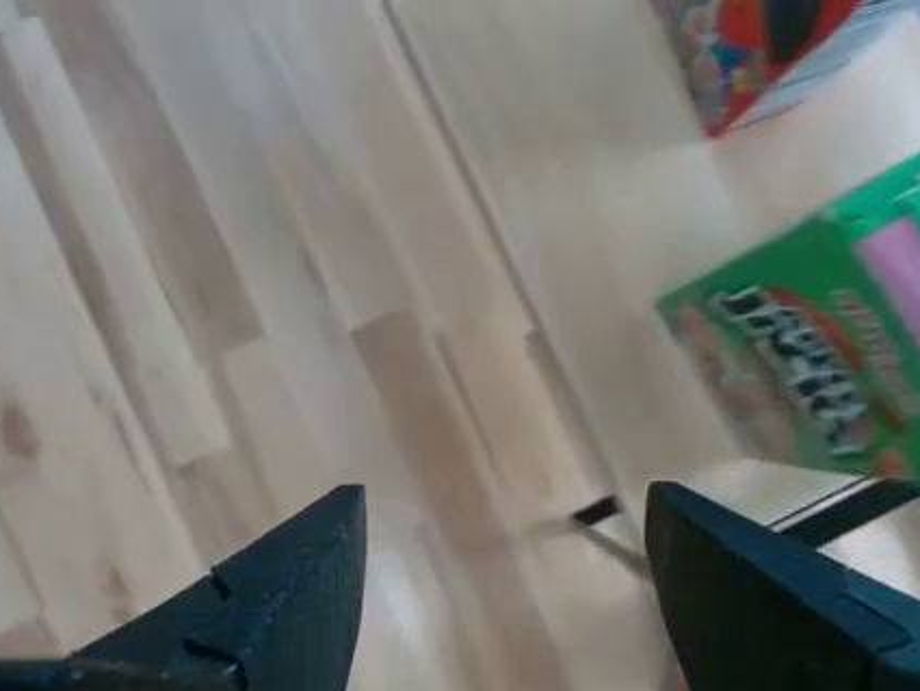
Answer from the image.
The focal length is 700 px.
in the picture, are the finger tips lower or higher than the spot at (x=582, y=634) higher
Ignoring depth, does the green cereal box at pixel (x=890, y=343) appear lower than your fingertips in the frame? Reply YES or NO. NO
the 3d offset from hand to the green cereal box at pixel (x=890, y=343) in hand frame right by 9.2 cm / up by 0.9 cm / forward by 5.9 cm
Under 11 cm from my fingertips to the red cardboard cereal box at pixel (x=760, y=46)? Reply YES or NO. NO
